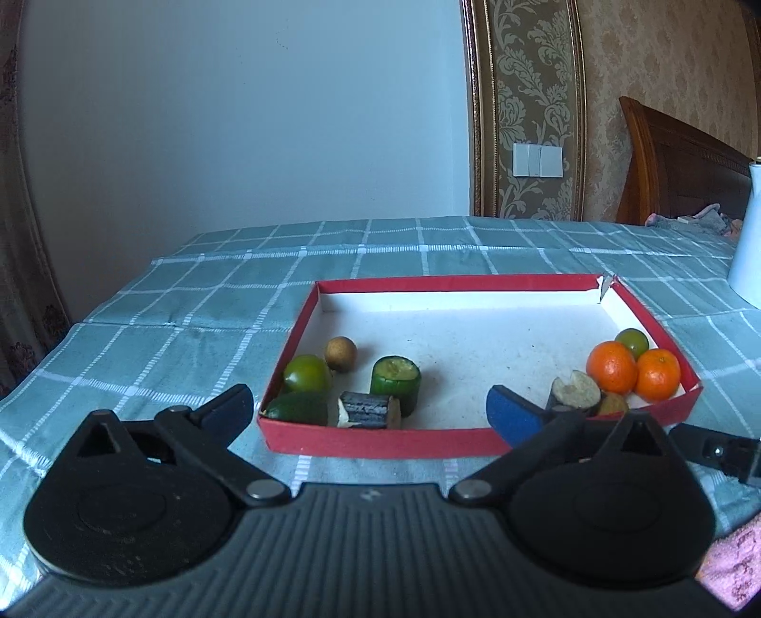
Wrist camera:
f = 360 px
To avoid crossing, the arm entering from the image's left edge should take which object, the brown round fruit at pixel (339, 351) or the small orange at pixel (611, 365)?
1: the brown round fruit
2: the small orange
1
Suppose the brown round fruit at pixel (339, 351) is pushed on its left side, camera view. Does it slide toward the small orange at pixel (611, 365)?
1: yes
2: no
1
